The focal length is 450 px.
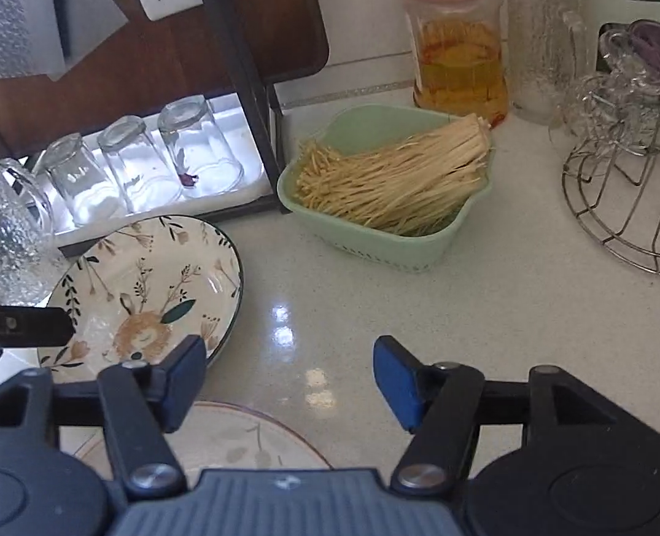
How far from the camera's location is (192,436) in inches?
9.60

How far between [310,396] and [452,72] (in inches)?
11.52

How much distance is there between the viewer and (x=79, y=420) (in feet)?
0.254

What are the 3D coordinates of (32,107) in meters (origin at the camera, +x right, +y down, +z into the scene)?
(-0.295, -0.157, 0.361)

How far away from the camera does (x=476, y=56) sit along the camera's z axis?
1.164 feet

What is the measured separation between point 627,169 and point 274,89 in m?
0.358

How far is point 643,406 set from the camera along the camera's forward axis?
0.747 feet

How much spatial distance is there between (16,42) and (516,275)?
0.410m

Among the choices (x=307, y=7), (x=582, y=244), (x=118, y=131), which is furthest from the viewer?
(x=118, y=131)

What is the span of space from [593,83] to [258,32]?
27.8cm

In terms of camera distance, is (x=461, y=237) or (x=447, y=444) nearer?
(x=447, y=444)

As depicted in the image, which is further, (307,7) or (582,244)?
(307,7)

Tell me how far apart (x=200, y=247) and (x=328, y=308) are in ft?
0.399

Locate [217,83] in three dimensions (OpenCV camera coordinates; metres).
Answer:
(-0.100, -0.166, 0.378)

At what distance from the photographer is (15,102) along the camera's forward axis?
1.149 feet

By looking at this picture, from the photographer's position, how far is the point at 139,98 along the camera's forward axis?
381 millimetres

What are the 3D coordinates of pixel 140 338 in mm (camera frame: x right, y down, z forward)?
(-144, 56, 324)

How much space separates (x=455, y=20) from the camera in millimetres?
331

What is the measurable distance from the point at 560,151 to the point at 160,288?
37.6 centimetres

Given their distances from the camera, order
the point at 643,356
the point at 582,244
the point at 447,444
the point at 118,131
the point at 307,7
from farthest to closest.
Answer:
the point at 118,131, the point at 307,7, the point at 582,244, the point at 643,356, the point at 447,444

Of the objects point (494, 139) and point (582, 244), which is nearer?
point (582, 244)

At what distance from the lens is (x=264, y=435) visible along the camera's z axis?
0.753 feet

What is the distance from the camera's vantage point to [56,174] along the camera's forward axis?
1.305 feet
